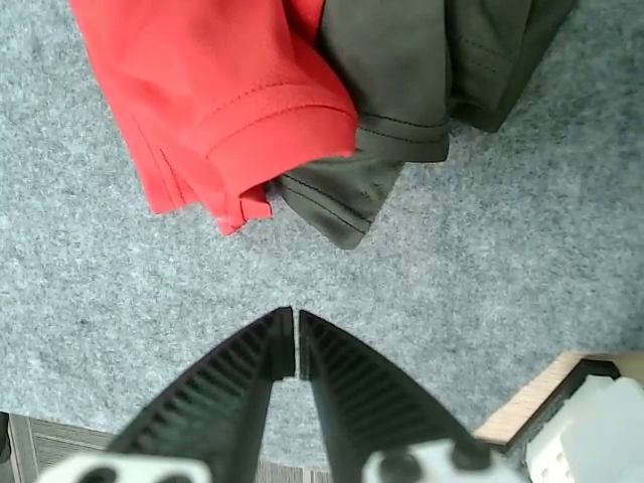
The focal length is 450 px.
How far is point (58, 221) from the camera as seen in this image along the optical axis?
270 millimetres

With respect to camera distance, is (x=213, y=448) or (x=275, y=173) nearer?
(x=213, y=448)

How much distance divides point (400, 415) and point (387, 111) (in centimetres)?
11.4

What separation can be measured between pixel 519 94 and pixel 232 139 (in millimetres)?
118

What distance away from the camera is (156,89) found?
0.627 ft

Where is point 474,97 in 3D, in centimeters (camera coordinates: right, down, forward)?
(6.0, -5.6, 17.6)

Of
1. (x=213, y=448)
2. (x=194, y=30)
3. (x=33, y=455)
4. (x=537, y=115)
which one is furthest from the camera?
(x=33, y=455)

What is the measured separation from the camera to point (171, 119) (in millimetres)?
187

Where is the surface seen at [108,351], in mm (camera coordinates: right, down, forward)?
(-130, 67, 281)

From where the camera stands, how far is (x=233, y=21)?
0.462 ft

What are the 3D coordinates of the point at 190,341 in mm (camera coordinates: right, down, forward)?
(-75, 58, 265)

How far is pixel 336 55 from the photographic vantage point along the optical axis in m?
0.165

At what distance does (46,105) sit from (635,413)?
315 millimetres

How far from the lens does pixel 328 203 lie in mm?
212

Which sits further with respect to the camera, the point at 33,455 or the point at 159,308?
the point at 33,455

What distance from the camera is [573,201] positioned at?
0.637 ft

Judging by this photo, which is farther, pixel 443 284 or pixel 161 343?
pixel 161 343

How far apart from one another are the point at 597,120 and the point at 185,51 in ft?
0.527

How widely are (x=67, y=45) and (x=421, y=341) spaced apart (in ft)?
0.788

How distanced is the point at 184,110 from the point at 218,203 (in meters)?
0.062

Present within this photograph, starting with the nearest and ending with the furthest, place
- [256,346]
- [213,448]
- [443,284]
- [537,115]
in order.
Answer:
1. [213,448]
2. [256,346]
3. [537,115]
4. [443,284]

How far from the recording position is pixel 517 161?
0.196 m

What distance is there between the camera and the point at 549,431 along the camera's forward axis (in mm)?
215
